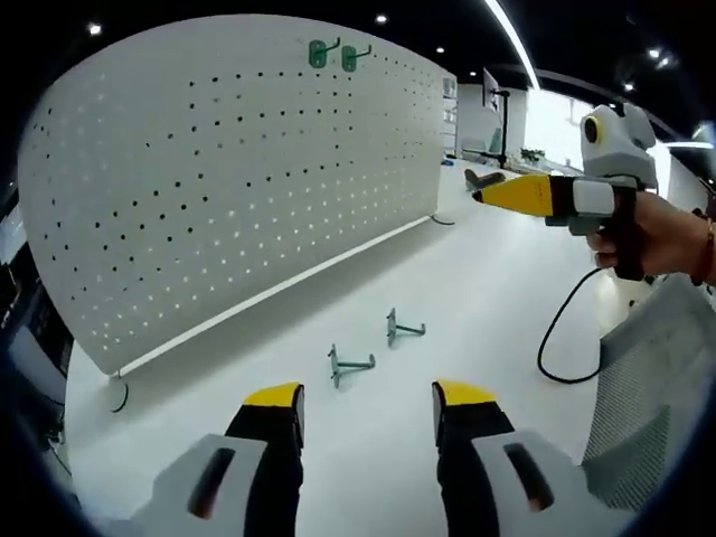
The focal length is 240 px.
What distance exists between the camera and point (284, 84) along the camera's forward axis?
0.19m

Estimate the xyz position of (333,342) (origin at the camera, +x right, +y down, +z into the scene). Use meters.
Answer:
(-0.032, 0.074, 0.245)

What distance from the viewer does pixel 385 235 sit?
457 mm

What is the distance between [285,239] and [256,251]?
0.04m

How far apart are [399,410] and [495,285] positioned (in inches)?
9.44

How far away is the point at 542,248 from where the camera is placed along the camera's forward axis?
0.42m

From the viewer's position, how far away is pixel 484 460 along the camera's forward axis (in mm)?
45

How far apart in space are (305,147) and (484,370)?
32.4 cm

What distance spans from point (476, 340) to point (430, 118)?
0.42 metres

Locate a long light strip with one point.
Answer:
(512, 39)

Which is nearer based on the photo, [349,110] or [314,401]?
[314,401]

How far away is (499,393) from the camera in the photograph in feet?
0.59

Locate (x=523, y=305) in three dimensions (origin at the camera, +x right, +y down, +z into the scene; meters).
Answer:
(0.225, 0.045, 0.279)

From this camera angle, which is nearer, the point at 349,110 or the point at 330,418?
the point at 330,418

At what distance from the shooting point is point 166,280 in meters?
0.19

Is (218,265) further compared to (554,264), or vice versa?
(554,264)

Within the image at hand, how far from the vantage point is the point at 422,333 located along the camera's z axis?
0.25 m

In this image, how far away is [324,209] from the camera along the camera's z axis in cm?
31.9
